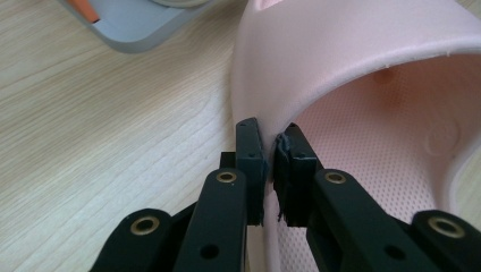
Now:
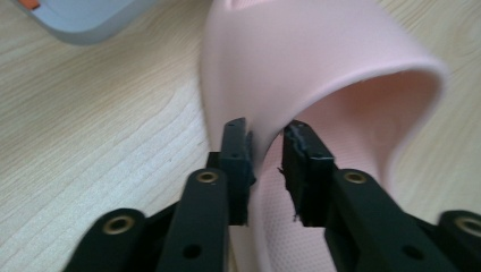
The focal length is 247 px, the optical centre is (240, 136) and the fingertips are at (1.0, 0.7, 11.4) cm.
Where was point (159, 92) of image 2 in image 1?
[197, 96]
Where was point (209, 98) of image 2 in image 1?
[235, 100]
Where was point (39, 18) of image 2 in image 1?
[97, 30]
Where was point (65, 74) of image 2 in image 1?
[116, 78]
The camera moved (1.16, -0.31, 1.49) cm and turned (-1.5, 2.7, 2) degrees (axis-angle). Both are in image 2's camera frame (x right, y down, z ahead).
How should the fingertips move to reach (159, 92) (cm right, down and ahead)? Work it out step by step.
In image 1: (197, 96)
Lens distortion: small
Corrected for the turn = (197, 96) rotated by (1.5, -2.7, -2) degrees = (183, 91)
Shift in x = 183 − 159 = 24 px
Pixels from centre = 183 − 240 = -57 px
Depth = (focal length × move right − pixels from centre × move ahead) ÷ shift = (247 × 1.16 − (-57) × 1.49) ÷ 24 = (286.52 − (-84.93)) ÷ 24 = 371.45 ÷ 24 = 15.5 cm
Right of the camera = (x − centre x) × depth ÷ focal length = (159 − 240) × 15.5 ÷ 247 = -5.1 cm
Down from the camera = (y − centre y) × depth ÷ focal length = (92 − 136) × 15.5 ÷ 247 = -2.8 cm
From the fingertips = (right, down, depth) − fingertips = (-5.1, -2.8, 15.5) − (1.0, 0.7, 11.4) = (-6.1, -3.5, 4.1) cm
Between the fingers? no
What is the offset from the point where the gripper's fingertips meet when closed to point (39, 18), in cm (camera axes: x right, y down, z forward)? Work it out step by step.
In image 1: (97, 30)
Lens distortion: small
Corrected for the turn = (97, 30) rotated by (1.5, -2.7, -2) degrees = (75, 24)
Shift in x = 75 − 39 = 36 px
Pixels from centre = 75 − 240 = -165 px
Depth = (focal length × move right − pixels from centre × move ahead) ÷ shift = (247 × 1.16 − (-165) × 1.49) ÷ 36 = (286.52 − (-245.85)) ÷ 36 = 532.37 ÷ 36 = 14.8 cm
Right of the camera ≈ -12.2 cm
Down from the camera ≈ -7.1 cm
From the fingertips = (right, down, depth) − fingertips = (-12.2, -7.1, 14.8) − (1.0, 0.7, 11.4) = (-13.2, -7.8, 3.4) cm
Between the fingers? no
